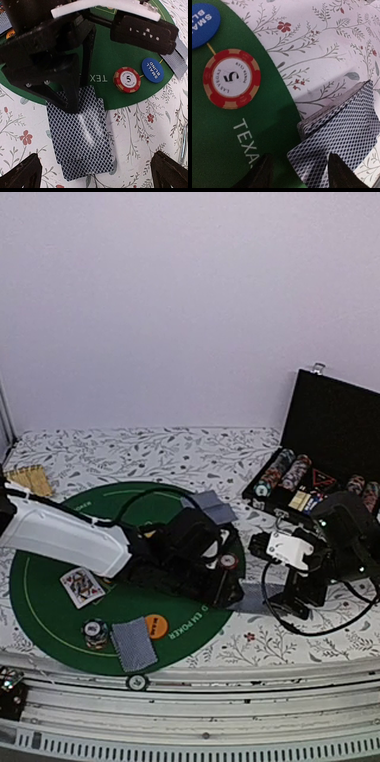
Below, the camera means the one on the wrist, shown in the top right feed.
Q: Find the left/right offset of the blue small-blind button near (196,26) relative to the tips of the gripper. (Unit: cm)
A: left 8.5
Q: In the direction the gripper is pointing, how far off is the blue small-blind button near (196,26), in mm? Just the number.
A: 29
